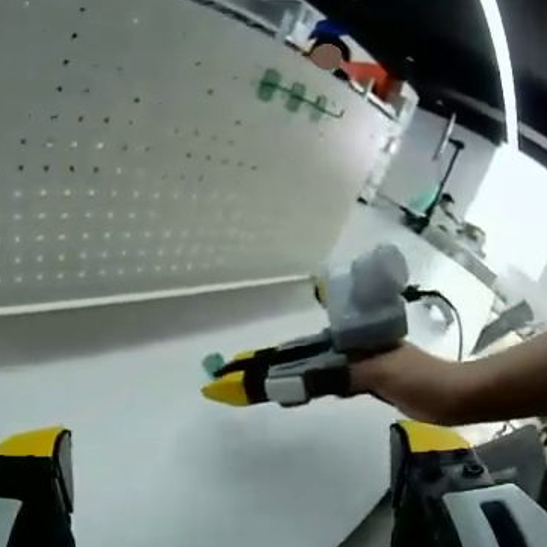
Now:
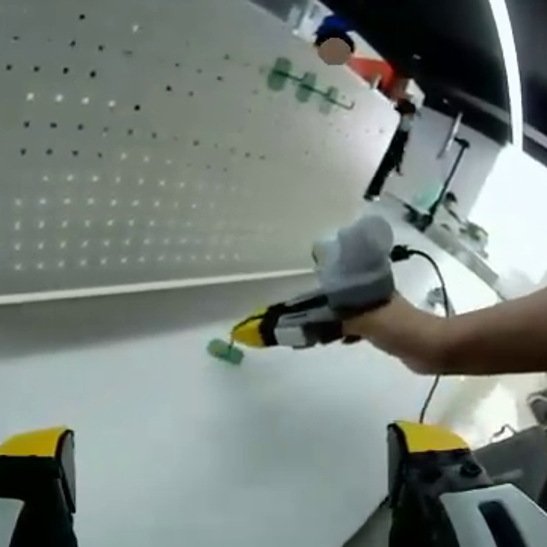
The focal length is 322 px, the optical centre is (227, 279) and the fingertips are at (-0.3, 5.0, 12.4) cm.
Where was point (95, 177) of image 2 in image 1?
[92, 191]
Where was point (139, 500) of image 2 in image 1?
[138, 509]
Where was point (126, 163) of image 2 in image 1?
[121, 177]
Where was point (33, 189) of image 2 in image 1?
[32, 204]
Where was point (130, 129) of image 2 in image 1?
[125, 144]
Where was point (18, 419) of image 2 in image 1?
[18, 423]
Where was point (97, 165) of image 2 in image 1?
[93, 179]
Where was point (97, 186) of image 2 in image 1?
[93, 200]
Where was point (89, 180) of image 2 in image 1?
[86, 194]
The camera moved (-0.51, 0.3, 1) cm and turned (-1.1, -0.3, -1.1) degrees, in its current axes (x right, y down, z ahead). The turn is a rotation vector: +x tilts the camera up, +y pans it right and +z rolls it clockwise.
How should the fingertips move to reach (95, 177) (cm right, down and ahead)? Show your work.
Same point in image 1: (92, 191)
Lens distortion: too large to triangulate
Depth by eye ≈ 29.4 cm
Right of the camera ≈ -13.3 cm
Down from the camera ≈ -10.3 cm
Offset = (right, down, depth) − fingertips = (-13.3, -10.3, 29.4) − (-0.3, 5.0, 12.4) = (-13.0, -15.3, 17.0) cm
Between the fingers? no
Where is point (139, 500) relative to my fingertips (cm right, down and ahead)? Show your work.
Same point in image 1: (138, 509)
Lens distortion: too large to triangulate
Depth by eye ≈ 20.6 cm
Right of the camera ≈ -7.0 cm
Down from the camera ≈ 17.7 cm
Offset = (right, down, depth) − fingertips = (-7.0, 17.7, 20.6) − (-0.3, 5.0, 12.4) = (-6.7, 12.7, 8.2) cm
Between the fingers? no
